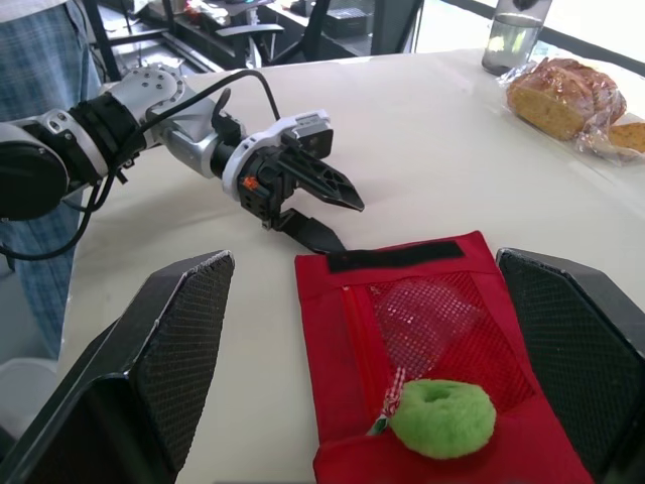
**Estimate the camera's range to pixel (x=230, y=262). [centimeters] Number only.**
10.3

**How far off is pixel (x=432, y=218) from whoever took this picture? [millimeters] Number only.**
398

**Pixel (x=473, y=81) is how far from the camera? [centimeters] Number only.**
67.5

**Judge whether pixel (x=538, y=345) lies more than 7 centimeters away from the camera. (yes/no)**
yes

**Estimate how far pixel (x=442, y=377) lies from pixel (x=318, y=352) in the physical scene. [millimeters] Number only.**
88

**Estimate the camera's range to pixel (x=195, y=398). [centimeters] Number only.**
7.5

